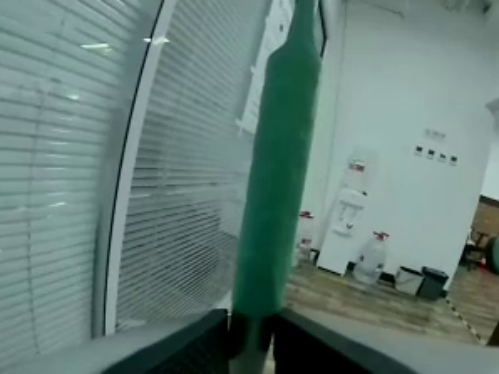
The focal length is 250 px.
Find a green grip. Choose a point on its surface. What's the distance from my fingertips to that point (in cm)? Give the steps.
Where the fingertips would meet: pixel (261, 303), depth ≈ 11.0 cm
Green grip: pixel (292, 77), depth ≈ 8.2 cm
Forward = object depth - fingertip depth = 8.2 - 11.0 = -2.8 cm
Right of the fingertips ≈ 0.8 cm
Down from the fingertips ≈ -9.1 cm
Total distance = √(forward² + right² + down²) = √((-2.8)² + 0.8² + (-9.1)²) = 9.6 cm
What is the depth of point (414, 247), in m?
2.44
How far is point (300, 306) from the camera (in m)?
1.75
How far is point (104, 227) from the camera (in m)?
0.50
